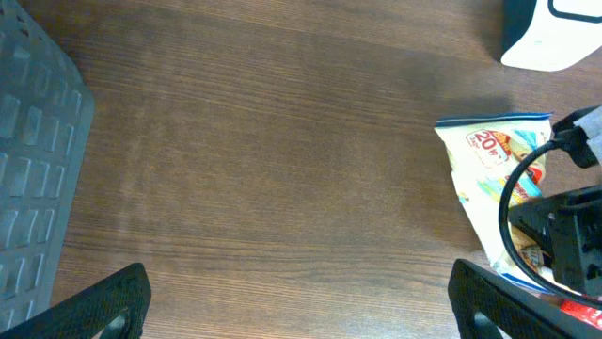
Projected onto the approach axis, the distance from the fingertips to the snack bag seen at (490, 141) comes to 0.213 meters.
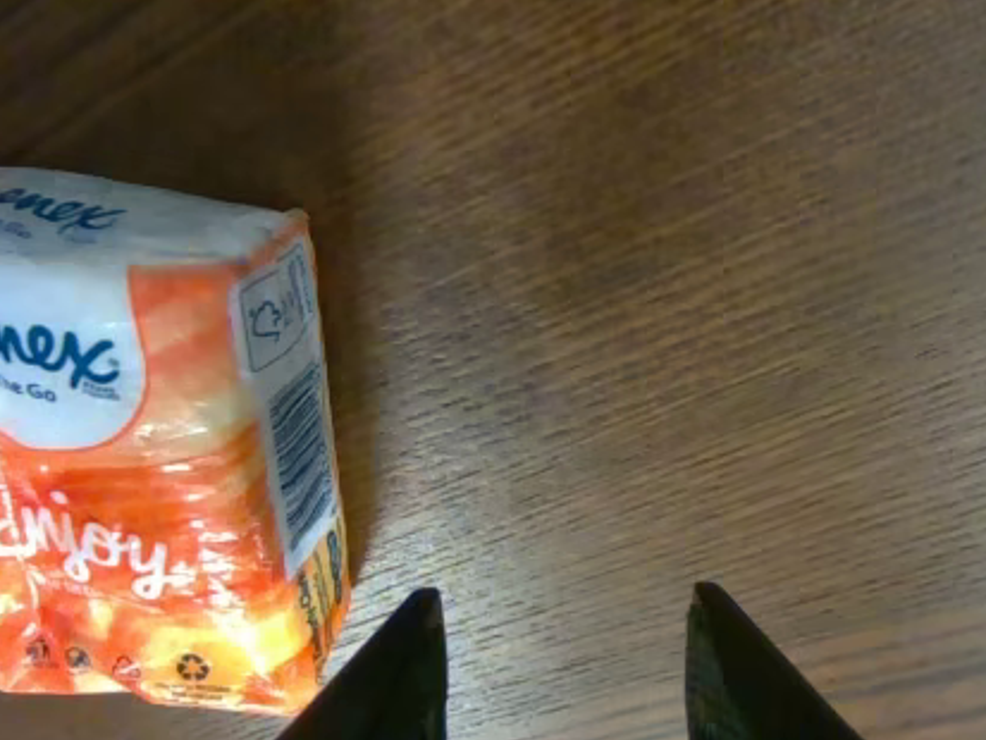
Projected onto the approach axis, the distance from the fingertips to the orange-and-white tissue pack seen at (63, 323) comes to 0.006 meters.
